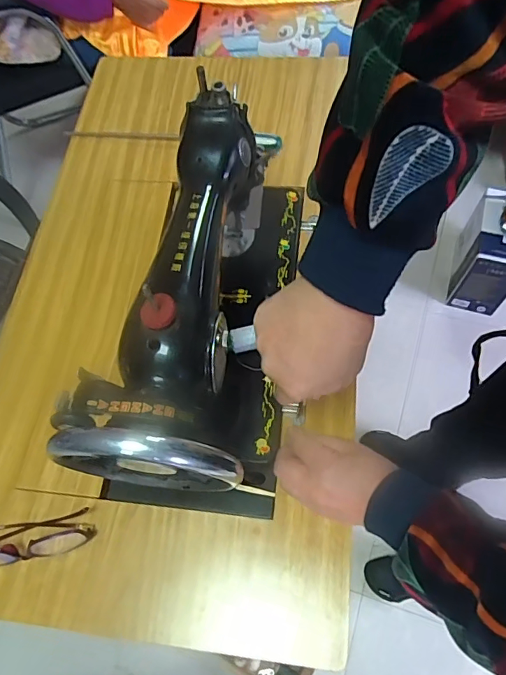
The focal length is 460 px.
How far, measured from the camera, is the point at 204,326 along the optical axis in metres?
0.356

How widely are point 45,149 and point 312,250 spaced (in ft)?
6.161

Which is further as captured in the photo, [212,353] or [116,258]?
[116,258]

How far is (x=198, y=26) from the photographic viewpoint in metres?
1.275

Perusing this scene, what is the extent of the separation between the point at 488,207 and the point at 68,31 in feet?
3.658

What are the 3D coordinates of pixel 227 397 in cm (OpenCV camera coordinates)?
(-2.8, 6.5, 49.3)

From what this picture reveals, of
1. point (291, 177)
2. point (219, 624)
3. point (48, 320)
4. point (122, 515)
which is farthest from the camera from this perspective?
point (291, 177)

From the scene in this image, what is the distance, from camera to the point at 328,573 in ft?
1.383

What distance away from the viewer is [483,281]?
121.5 cm

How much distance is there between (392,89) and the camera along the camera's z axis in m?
0.240

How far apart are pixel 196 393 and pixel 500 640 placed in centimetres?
26.8

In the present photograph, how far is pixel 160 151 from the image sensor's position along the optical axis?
0.670 m

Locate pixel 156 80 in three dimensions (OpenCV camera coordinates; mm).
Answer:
(-147, -388, 723)

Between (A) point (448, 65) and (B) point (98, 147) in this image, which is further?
(B) point (98, 147)

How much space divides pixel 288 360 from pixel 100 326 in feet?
1.006

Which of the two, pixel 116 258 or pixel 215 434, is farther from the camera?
pixel 116 258

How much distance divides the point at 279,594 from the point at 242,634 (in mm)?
48

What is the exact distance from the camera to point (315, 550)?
431 mm

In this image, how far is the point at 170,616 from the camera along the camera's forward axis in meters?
0.410

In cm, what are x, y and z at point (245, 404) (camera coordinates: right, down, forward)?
(-0.8, 7.4, 49.4)

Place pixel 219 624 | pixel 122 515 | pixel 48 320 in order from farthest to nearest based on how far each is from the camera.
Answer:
pixel 48 320 → pixel 122 515 → pixel 219 624

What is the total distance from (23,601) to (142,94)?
2.258ft

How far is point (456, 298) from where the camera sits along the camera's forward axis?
4.313 feet
